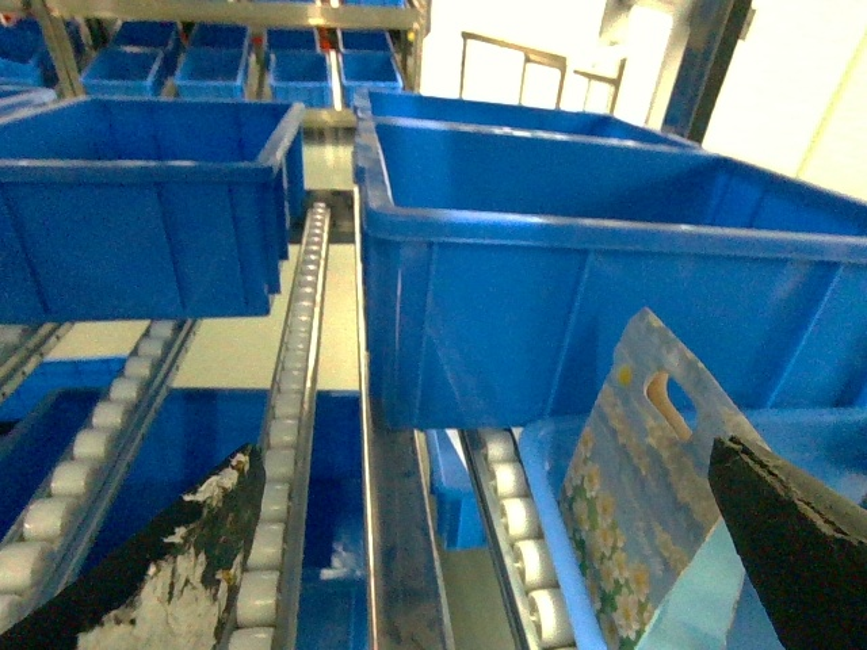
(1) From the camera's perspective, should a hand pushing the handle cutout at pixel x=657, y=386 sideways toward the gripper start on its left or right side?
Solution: right
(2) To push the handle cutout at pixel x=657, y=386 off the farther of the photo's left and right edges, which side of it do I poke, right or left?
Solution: right
